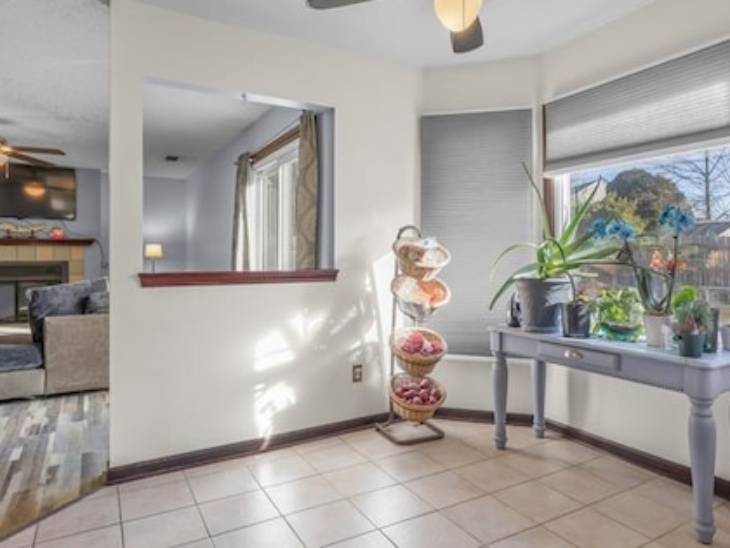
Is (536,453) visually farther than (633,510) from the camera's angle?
Yes

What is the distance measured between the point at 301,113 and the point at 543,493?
286 cm

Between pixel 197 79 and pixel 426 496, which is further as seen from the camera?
pixel 197 79

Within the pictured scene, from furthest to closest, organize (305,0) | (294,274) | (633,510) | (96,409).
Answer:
(96,409) → (294,274) → (305,0) → (633,510)

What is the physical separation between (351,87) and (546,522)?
267 centimetres

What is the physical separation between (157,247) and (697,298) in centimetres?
704

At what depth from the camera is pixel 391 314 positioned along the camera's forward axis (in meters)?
3.40

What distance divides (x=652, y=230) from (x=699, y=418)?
3.69 feet

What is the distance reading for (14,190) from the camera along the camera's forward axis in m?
6.77

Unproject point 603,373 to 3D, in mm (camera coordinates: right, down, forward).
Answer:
(1128, 467, 2319)

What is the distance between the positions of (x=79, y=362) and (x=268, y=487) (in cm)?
261

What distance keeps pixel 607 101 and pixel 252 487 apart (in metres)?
2.81

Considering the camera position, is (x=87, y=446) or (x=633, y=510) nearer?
(x=633, y=510)

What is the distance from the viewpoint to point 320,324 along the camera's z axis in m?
3.16

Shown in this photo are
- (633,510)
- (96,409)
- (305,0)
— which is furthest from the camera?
(96,409)

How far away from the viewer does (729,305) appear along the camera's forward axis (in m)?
2.36

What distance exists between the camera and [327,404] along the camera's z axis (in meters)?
3.18

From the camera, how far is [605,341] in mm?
2394

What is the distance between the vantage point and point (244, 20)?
2.79 meters

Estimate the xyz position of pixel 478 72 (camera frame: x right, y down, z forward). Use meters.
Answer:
(0.78, -1.37, 3.38)

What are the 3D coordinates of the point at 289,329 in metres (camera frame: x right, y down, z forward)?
(-0.46, 0.34, 3.06)

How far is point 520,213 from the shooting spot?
324 centimetres

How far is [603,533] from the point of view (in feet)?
6.56
